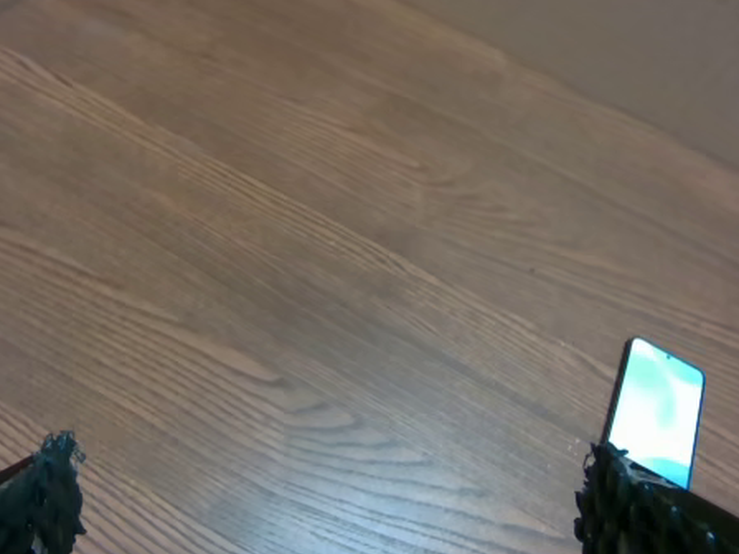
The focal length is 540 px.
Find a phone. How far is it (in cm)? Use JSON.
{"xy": [657, 401], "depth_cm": 47.8}
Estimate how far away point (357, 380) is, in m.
0.441
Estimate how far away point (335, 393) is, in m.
0.433
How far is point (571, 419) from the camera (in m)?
0.461
